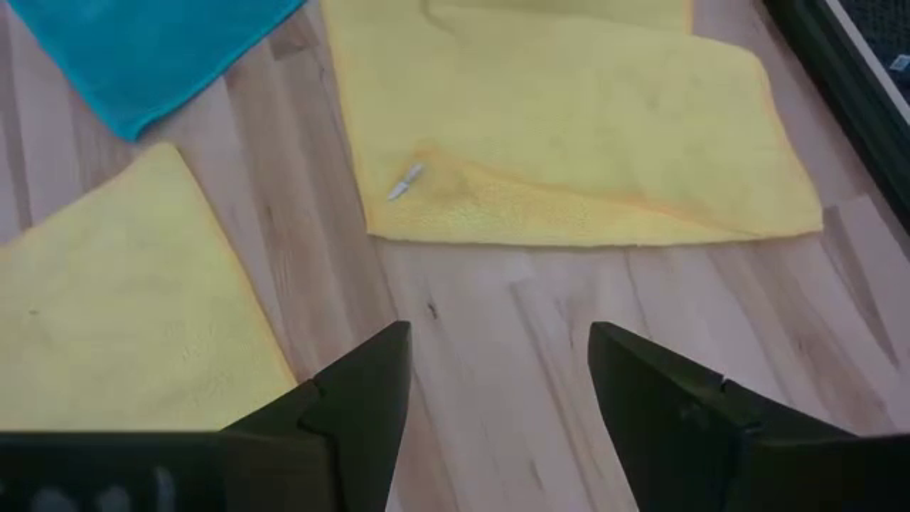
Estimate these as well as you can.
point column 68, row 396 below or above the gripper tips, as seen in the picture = below
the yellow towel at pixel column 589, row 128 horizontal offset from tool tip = 8.3 cm right
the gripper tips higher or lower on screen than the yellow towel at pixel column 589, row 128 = lower
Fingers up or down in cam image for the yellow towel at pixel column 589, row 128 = up
